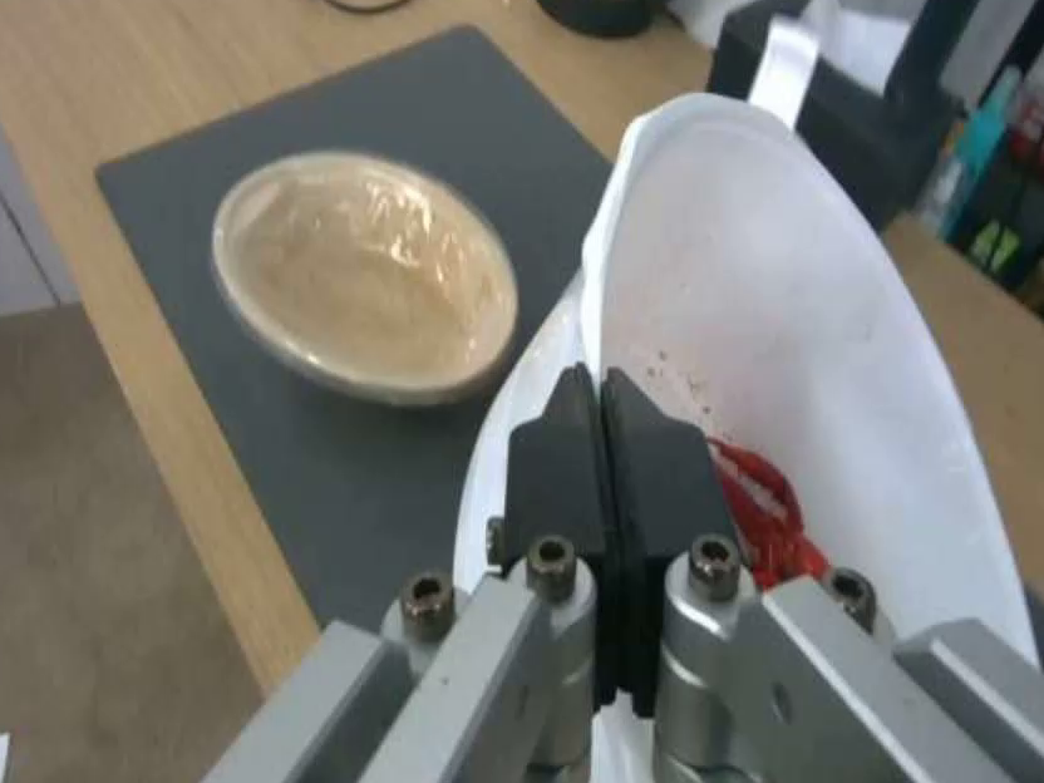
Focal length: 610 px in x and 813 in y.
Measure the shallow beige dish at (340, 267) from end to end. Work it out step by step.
Actual span ≈ 20.7 cm
Opposite edges: (215, 226), (514, 325)
Apparent span = √((514 − 215)² + (325 − 226)²) = 315 px
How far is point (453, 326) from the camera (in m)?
0.430
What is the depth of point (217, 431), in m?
0.410
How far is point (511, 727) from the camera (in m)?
0.074
